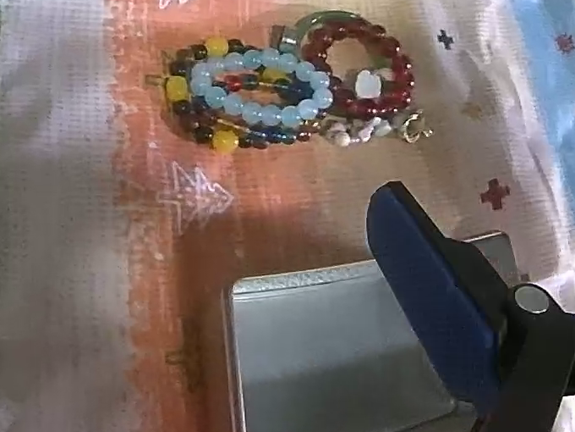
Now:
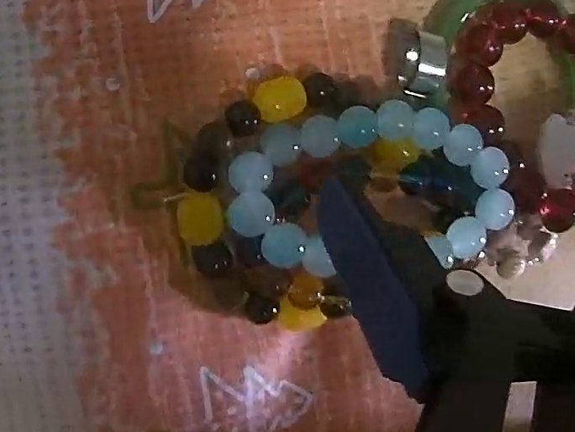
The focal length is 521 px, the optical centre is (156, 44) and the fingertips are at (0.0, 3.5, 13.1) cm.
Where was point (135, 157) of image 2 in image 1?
[148, 63]
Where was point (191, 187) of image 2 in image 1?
[173, 75]
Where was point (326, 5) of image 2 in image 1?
[241, 12]
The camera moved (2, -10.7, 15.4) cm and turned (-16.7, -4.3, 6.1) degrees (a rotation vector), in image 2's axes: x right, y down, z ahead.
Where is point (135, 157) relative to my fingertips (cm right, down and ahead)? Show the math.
Same point in image 1: (148, 63)
Lens distortion: small
Without the rotation = (148, 63) rotated by (16.7, 4.3, -6.1) degrees = (182, -93)
Shift in y = -93 − 157 = -250 px
Pixels from centre = -93 − 44 = -137 px
Depth = (focal length × move down − pixels from centre × move ahead) / shift = (521 × (-10.7) − (-137) × 15.4) / (-250) = (-5574.7 − (-2109.8)) / (-250) = -3464.9 / (-250) = 13.9 cm
Right of the camera = (x − centre x) × depth / focal length = (135 − 156) × 13.9 / 521 = -0.6 cm
Down from the camera = (y − centre y) × depth / focal length = (157 − 44) × 13.9 / 521 = 3.0 cm
Offset = (right, down, depth) − fingertips = (-0.6, 3.0, 13.9) − (0.0, 3.5, 13.1) = (-0.6, -0.5, 0.8) cm
Between the fingers? maybe
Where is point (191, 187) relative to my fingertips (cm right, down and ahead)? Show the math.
Same point in image 1: (173, 75)
Lens distortion: small
Without the rotation = (173, 75) rotated by (16.7, 4.3, -6.1) degrees = (208, -83)
Shift in y = -83 − 187 = -270 px
Pixels from centre = -83 − 44 = -127 px
Depth = (focal length × move down − pixels from centre × move ahead) / shift = (521 × (-10.7) − (-127) × 15.4) / (-270) = (-5574.7 − (-1955.8)) / (-270) = -3618.9 / (-270) = 13.4 cm
Right of the camera = (x − centre x) × depth / focal length = (191 − 156) × 13.4 / 521 = 0.9 cm
Down from the camera = (y − centre y) × depth / focal length = (187 − 44) × 13.4 / 521 = 3.7 cm
Offset = (right, down, depth) − fingertips = (0.9, 3.7, 13.4) − (0.0, 3.5, 13.1) = (0.9, 0.2, 0.3) cm
Between the fingers? yes
